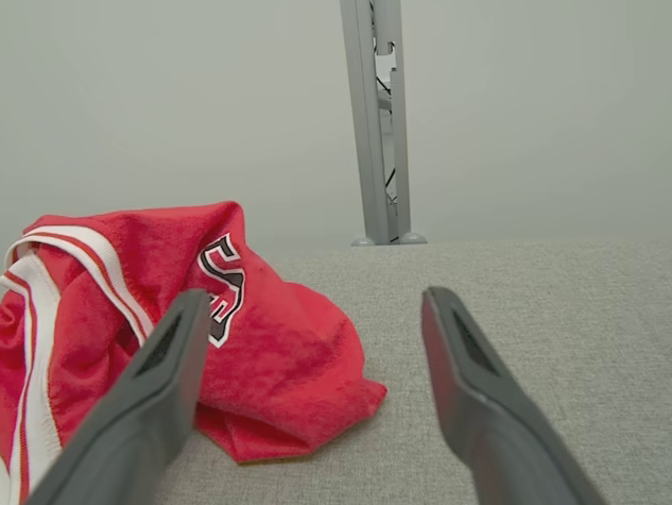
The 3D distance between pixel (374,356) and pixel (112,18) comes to 0.600 metres.
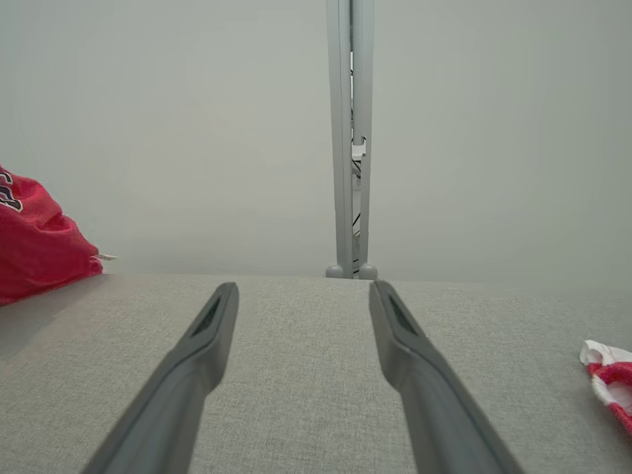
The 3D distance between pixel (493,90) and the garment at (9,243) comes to 0.708 metres.
